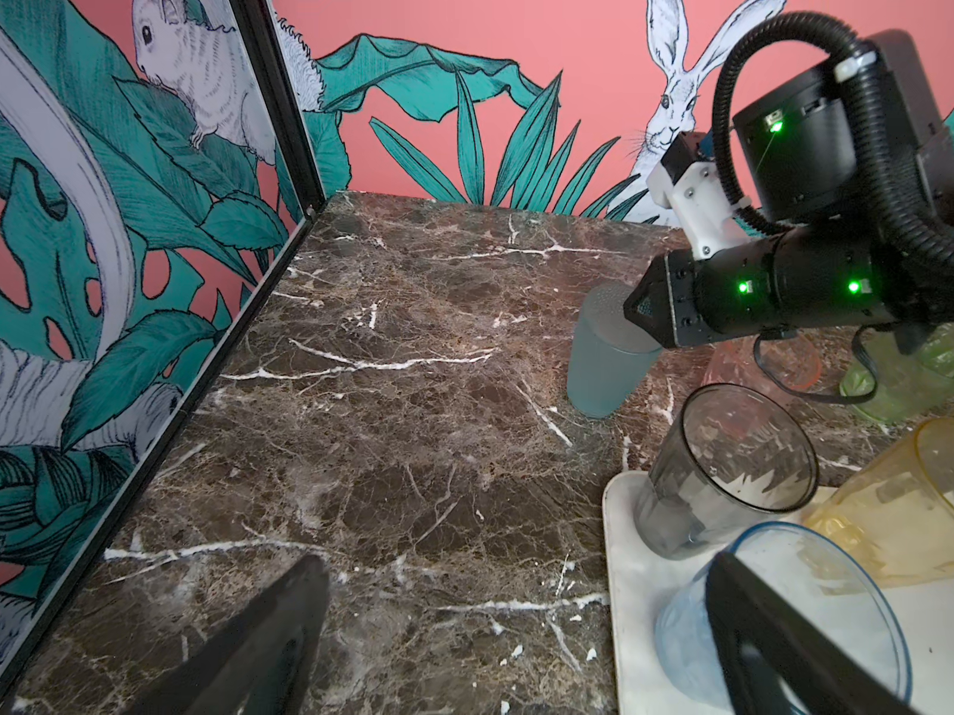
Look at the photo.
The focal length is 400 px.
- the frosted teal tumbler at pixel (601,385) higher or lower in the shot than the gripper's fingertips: higher
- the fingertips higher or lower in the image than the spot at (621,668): higher
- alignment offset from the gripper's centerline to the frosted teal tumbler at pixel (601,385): 0.088m right, 0.113m down
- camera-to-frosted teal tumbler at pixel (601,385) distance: 0.377m
